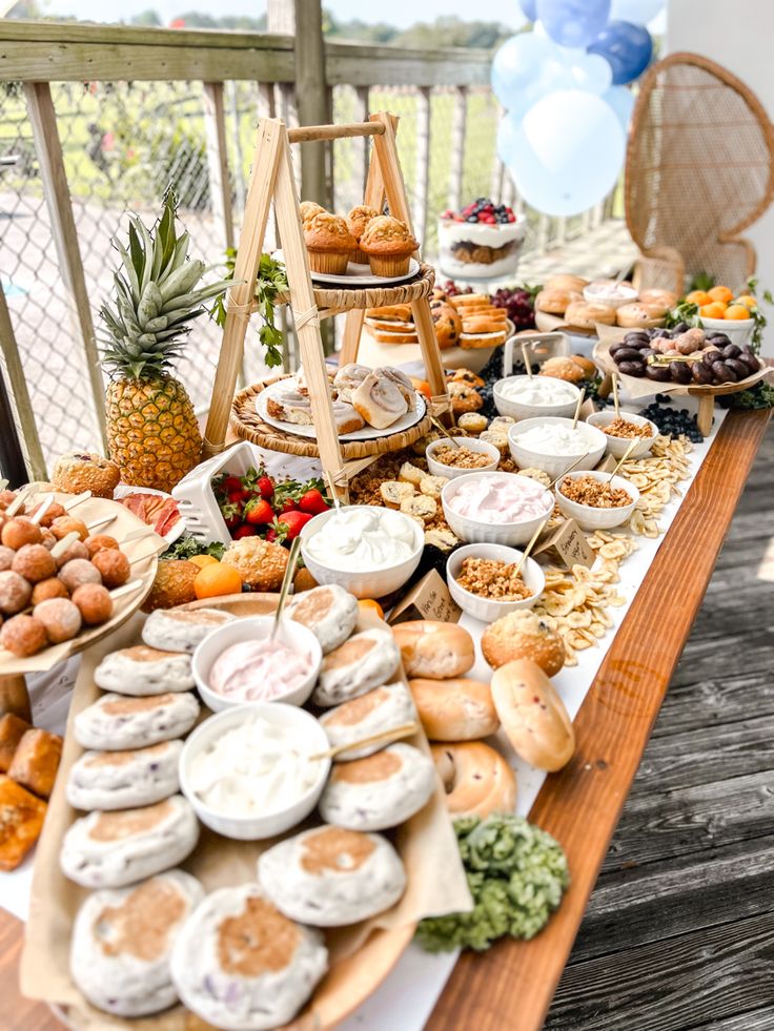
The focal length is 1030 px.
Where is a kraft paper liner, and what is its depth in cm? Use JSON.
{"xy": [235, 868], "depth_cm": 87.4}
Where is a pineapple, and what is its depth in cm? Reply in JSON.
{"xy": [153, 352], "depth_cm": 130.4}
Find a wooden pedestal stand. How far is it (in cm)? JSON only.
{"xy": [301, 282], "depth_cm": 123.5}
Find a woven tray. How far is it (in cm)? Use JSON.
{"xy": [304, 445], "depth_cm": 131.8}
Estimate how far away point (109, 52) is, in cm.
162.4
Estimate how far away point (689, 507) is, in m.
1.444
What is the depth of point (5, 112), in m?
1.615
